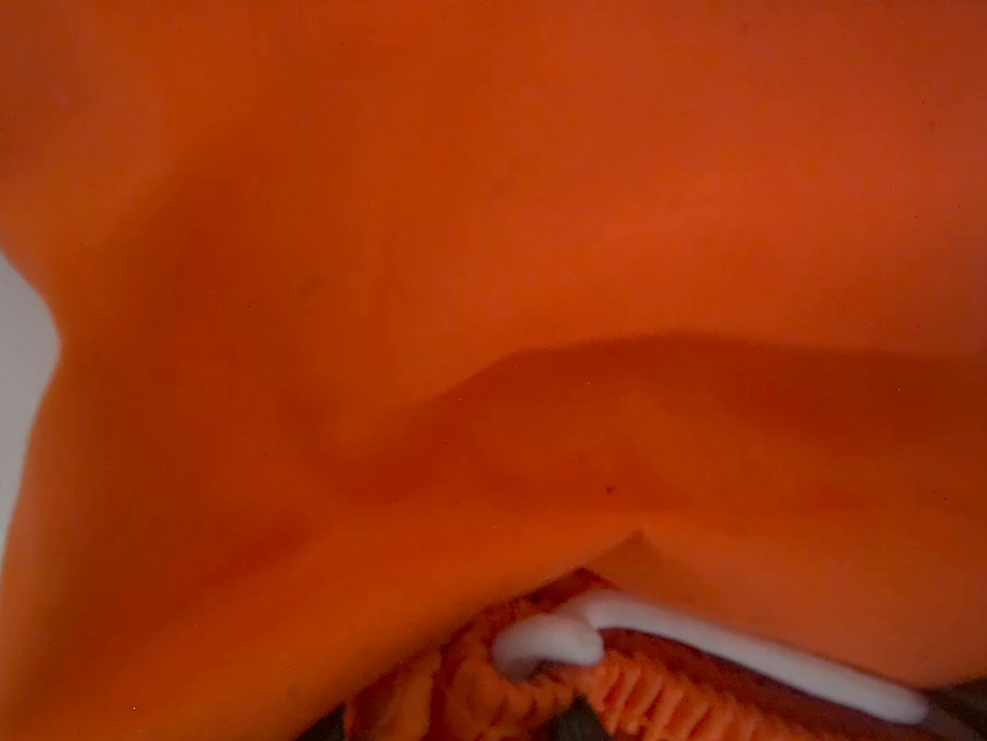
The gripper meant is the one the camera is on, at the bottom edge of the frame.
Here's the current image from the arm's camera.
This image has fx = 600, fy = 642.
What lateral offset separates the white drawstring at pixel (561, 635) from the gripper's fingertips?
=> 0.6 in right.
